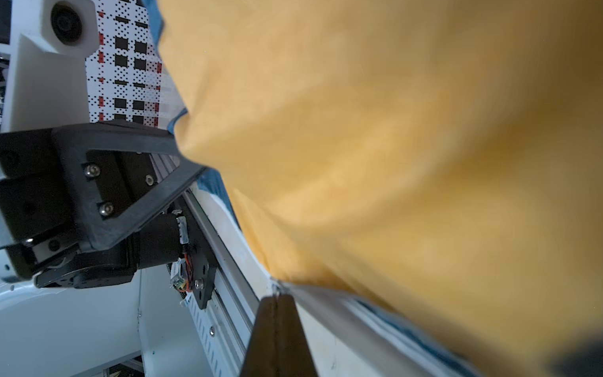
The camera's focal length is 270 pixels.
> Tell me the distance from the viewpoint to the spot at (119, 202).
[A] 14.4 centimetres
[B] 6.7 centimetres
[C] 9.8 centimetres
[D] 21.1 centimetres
A
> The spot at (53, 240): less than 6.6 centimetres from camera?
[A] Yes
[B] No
B
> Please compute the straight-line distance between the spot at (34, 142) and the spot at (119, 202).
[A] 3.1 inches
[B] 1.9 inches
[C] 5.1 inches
B
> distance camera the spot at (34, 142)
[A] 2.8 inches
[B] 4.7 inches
B
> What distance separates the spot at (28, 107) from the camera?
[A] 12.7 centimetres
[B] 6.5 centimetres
A
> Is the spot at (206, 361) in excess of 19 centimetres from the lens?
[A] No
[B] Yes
B
